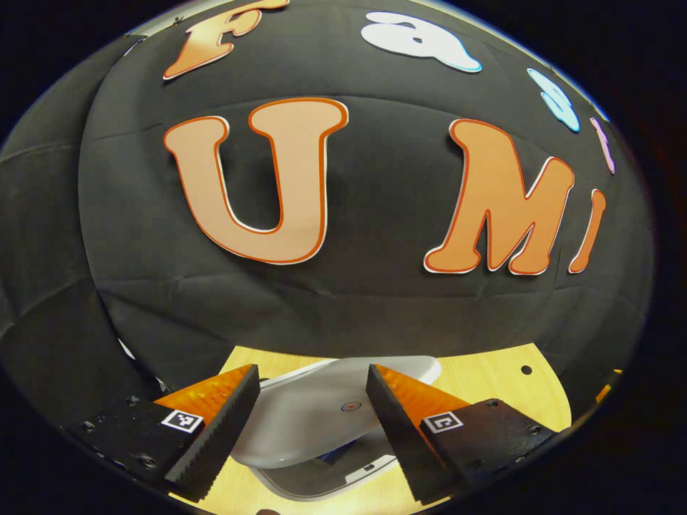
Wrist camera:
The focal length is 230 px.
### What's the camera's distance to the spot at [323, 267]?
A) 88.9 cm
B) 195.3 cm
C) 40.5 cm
C) 40.5 cm

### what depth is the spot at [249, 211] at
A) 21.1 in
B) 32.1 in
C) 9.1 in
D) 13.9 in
D) 13.9 in

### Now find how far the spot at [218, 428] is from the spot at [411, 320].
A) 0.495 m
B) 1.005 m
A) 0.495 m

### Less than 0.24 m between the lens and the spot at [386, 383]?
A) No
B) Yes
B) Yes

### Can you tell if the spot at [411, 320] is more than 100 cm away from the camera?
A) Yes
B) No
B) No

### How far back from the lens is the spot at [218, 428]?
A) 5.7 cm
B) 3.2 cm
A) 5.7 cm

